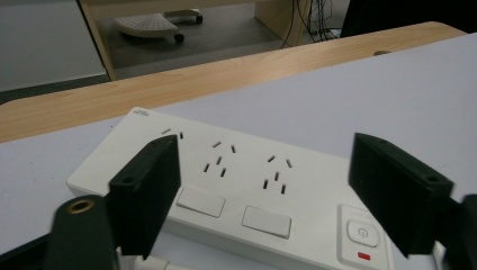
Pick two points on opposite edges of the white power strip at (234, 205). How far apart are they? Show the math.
Real size ≈ 8.6 cm
Edge pixels: (224, 249), (252, 136)
Size in pixels = √((252 - 224)² + (249 - 136)²) = 116 px
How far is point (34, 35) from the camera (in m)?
1.016
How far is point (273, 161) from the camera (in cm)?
18.6
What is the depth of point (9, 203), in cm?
17.7
